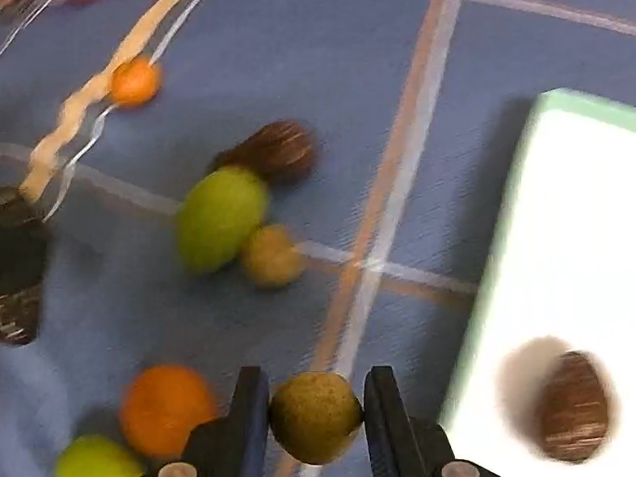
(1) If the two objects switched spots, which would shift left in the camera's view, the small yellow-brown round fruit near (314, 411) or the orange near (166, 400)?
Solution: The small yellow-brown round fruit.
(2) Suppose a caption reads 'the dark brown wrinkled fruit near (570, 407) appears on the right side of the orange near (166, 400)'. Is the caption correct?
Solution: Yes.
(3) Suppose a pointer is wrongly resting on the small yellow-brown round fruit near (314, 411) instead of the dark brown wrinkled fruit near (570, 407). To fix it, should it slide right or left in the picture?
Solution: Right.
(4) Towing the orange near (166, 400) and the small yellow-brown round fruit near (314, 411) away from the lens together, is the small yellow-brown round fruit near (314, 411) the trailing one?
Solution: Yes.
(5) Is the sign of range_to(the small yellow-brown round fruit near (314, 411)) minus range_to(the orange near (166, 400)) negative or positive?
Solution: Negative.
